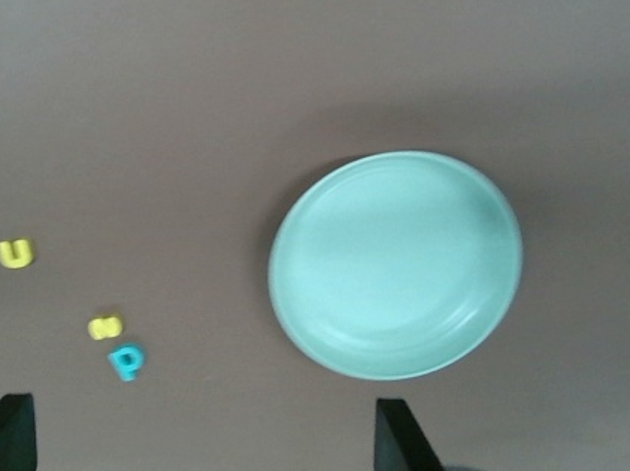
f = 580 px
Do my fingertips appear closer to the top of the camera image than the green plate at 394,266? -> no
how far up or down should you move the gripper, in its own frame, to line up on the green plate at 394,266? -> 1.2 in down
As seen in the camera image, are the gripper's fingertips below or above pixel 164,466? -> above
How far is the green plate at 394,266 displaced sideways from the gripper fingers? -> 5.3 in to the right
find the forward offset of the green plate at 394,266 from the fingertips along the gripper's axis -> 12.3 in
